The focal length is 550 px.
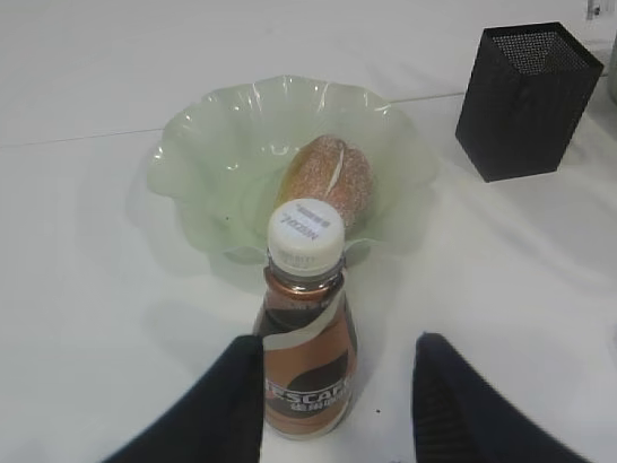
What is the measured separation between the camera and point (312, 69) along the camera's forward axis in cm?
61.2

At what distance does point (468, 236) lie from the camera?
1.470 ft

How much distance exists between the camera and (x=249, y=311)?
15.65 inches

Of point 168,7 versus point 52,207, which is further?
point 168,7

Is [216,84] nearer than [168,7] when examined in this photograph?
Yes

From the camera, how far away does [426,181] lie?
1.367 ft

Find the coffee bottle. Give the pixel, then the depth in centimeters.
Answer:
[305,337], 26.0 centimeters

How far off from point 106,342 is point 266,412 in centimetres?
12.9

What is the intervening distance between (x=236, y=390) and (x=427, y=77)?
0.56 m

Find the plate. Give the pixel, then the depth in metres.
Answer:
(192, 167), 0.450 metres

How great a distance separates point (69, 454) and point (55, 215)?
0.20 metres

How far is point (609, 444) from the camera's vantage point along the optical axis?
1.095 feet

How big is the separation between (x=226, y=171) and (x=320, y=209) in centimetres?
26.0

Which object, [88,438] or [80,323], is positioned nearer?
[88,438]

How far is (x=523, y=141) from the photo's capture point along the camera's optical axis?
0.46m

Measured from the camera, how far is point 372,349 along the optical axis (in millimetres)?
377

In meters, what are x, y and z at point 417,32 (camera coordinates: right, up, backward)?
(0.132, 0.241, -0.668)

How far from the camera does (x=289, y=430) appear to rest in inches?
12.65

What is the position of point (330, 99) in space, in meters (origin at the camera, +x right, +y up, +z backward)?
(0.020, 0.119, -0.499)
